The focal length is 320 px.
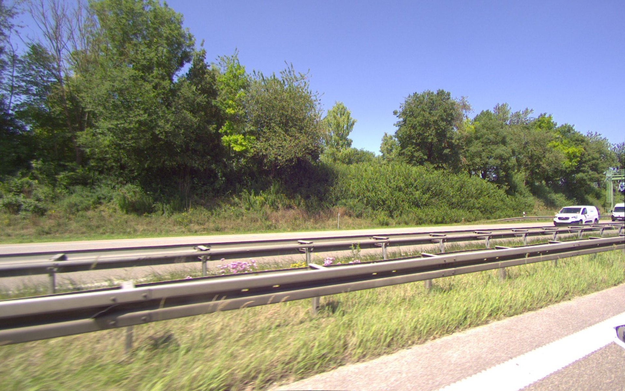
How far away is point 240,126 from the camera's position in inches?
1577

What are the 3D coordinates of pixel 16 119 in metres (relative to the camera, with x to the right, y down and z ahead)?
(-20.64, -5.20, 22.15)

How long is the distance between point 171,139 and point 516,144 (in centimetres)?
5611

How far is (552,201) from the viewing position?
56599 millimetres

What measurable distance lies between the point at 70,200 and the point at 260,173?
56.1ft

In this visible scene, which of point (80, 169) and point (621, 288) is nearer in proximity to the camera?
point (621, 288)

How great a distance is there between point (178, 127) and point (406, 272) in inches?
914

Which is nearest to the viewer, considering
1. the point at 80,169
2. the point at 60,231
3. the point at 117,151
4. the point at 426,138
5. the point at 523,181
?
the point at 60,231

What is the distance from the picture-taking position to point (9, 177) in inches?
843

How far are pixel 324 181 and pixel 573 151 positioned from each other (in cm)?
4902

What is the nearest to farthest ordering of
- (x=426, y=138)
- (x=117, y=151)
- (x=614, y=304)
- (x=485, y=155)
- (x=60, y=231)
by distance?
(x=614, y=304) → (x=60, y=231) → (x=117, y=151) → (x=426, y=138) → (x=485, y=155)

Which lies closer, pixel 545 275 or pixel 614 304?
pixel 614 304

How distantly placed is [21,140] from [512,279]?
31336mm

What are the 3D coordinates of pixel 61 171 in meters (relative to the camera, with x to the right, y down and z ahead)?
(-17.78, -1.74, 22.45)

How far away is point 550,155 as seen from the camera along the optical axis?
165ft

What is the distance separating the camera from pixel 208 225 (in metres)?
24.3

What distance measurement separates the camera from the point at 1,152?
879 inches

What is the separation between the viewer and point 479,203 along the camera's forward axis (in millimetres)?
42110

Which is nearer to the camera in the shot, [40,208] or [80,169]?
[40,208]

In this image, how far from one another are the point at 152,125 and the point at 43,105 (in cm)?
856

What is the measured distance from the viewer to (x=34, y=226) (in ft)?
63.4

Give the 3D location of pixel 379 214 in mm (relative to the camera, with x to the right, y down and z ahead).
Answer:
(6723, 1626, 33431)

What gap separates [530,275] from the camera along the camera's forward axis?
571 cm
